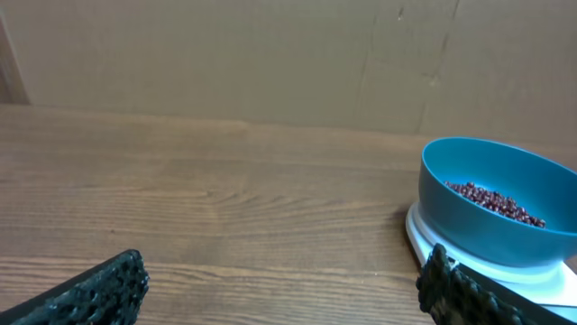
Describe the move, relative to the hand, that would put the fingertips at the white scale seen at (x=545, y=283). No need to be exact. 245 mm to the right, 153 mm down, 128 mm forward
Tell me which way, left or right, the TCP should go for the blue bowl seen at (x=462, y=161). Right
So how far away from us is the blue bowl seen at (x=462, y=161) in this picture? No need to be exact. 374 mm
